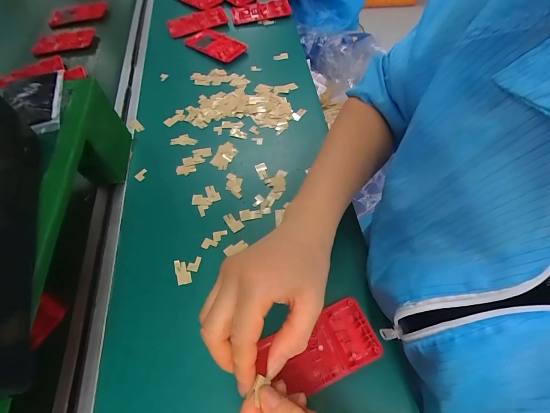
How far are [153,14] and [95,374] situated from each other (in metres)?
0.62

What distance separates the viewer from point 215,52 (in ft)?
1.86

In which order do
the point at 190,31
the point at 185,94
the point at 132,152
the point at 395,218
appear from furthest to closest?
1. the point at 190,31
2. the point at 185,94
3. the point at 132,152
4. the point at 395,218

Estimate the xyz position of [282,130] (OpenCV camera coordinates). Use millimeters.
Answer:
(12, -118, 463)

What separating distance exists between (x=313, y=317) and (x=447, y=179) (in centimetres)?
14.1

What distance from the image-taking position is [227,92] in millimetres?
515

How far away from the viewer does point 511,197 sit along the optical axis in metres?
0.18

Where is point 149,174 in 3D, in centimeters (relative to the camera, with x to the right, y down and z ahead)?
(-18.1, -4.6, 42.9)

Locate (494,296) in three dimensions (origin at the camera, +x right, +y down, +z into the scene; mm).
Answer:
(125, 51, 169)

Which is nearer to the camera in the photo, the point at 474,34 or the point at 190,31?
the point at 474,34

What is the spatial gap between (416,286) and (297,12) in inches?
32.52

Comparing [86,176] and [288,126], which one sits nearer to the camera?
[86,176]

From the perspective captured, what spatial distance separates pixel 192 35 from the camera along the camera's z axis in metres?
0.61

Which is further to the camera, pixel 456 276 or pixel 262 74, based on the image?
pixel 262 74

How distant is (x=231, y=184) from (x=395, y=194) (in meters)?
0.22

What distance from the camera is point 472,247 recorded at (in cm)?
20.0

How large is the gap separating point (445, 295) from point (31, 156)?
0.42m

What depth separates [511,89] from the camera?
0.18 meters

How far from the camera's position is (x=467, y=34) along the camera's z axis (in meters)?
0.20

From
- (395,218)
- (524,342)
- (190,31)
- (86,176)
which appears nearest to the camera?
(524,342)

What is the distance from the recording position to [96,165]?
383 millimetres

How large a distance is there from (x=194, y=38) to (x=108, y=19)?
11.89 inches

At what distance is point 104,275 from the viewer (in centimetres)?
35.8
